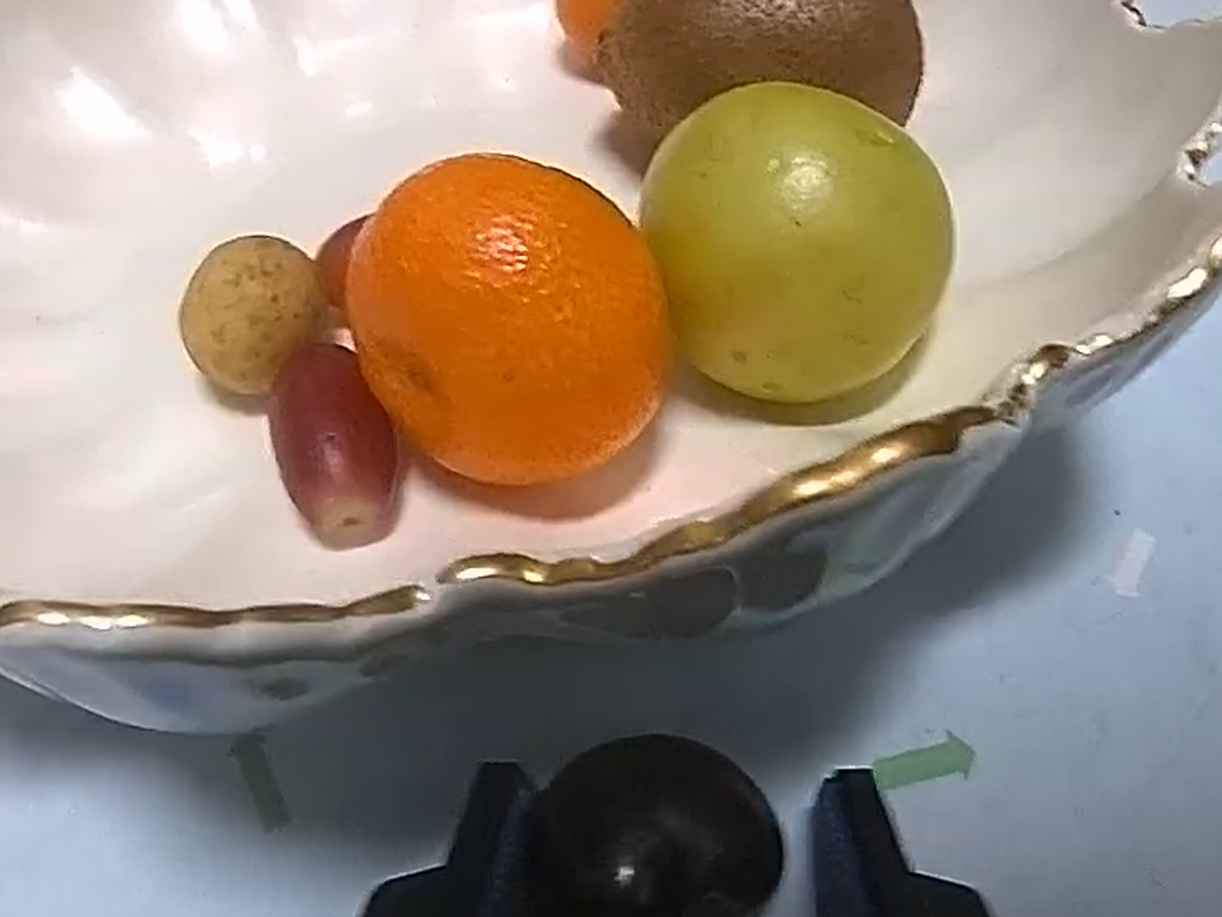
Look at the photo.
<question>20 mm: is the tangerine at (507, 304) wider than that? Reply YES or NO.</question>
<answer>YES</answer>
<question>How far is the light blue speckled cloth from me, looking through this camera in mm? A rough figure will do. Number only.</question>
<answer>142</answer>
